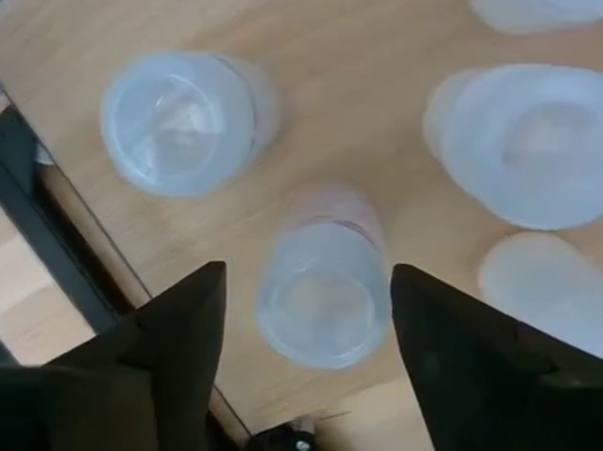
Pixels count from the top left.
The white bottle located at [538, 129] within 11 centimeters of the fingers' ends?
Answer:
Yes.
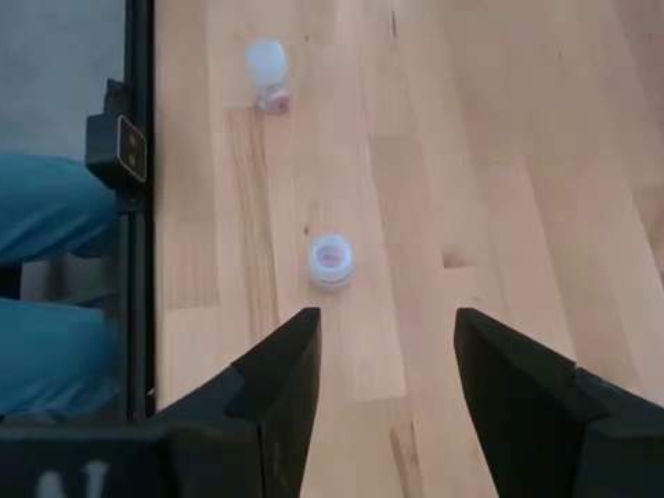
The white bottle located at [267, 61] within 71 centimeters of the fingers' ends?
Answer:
Yes.
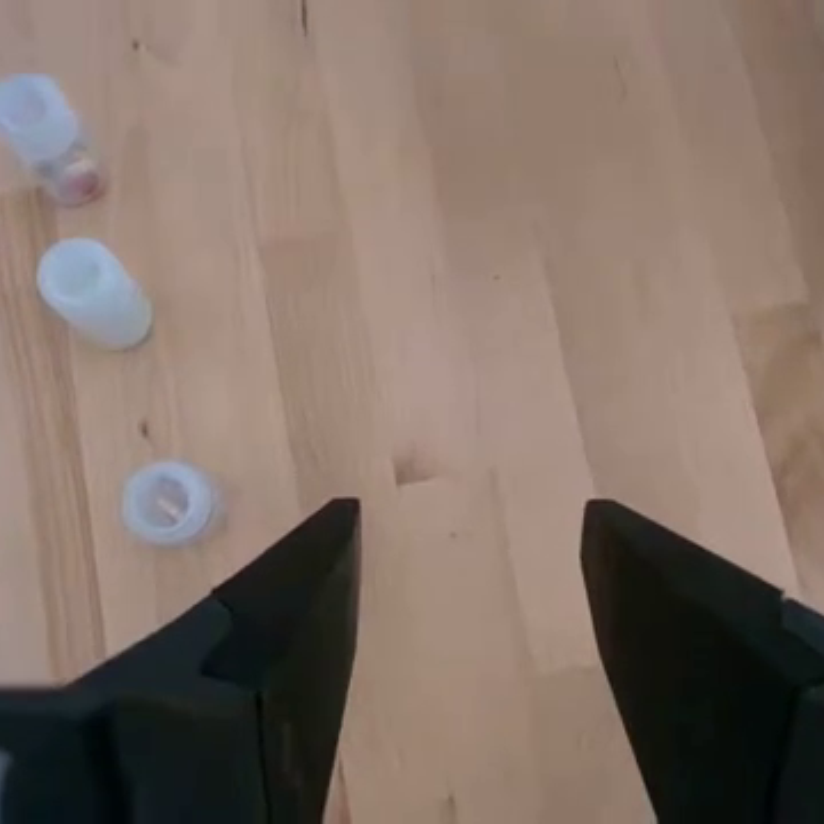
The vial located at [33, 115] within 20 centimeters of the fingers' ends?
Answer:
No.
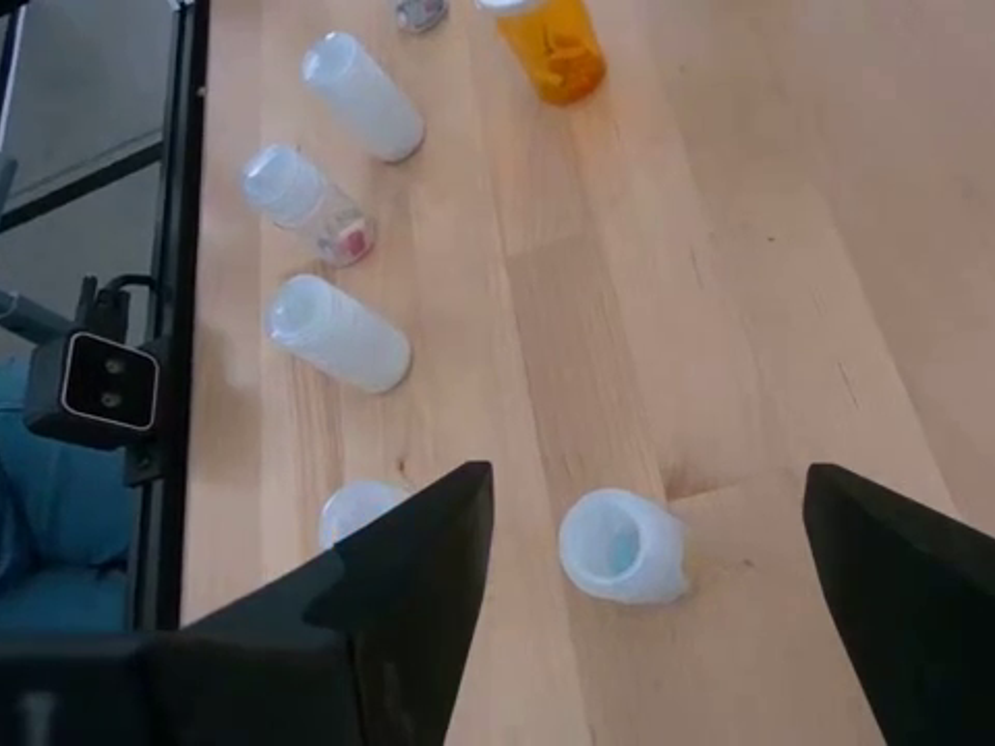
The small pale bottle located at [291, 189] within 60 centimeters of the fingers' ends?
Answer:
Yes.
